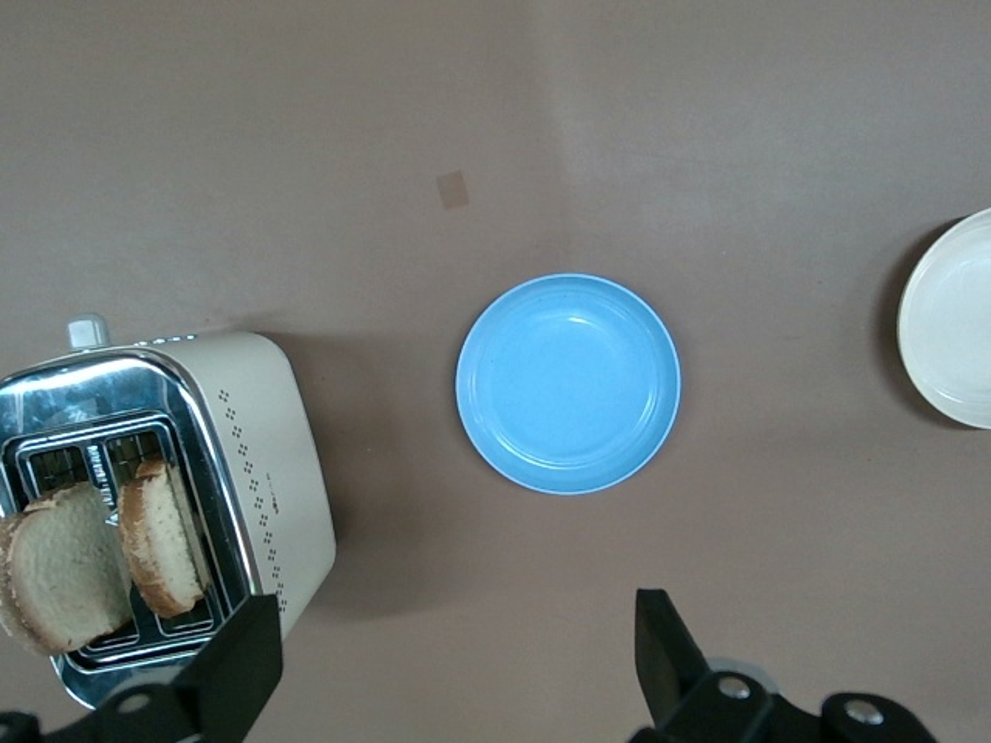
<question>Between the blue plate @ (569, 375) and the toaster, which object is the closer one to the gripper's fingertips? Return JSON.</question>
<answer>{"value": "toaster"}</answer>
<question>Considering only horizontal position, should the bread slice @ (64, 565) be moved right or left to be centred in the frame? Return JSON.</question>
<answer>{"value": "right"}</answer>
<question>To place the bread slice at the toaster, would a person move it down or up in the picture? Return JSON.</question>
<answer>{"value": "up"}</answer>
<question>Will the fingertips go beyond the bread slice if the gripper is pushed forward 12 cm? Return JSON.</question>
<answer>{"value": false}</answer>
